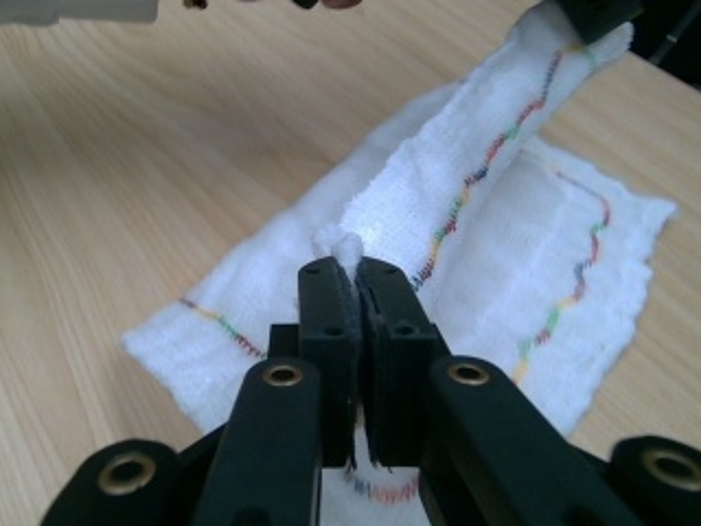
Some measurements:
Measured from the camera, the spot at (x=522, y=329) is 217mm away.
Comparing how far the spot at (x=158, y=231) and the spot at (x=522, y=222) are from the camera, the nearer is the spot at (x=158, y=231).
Measured from the camera, the spot at (x=669, y=237) is 277mm away.
Seen from the camera, the spot at (x=12, y=62) lies at a depth of 257mm.
A string stretched from the spot at (x=522, y=329) to the spot at (x=12, y=62) would measure 310mm.
The picture puts the spot at (x=88, y=33) at a depth of 287mm.
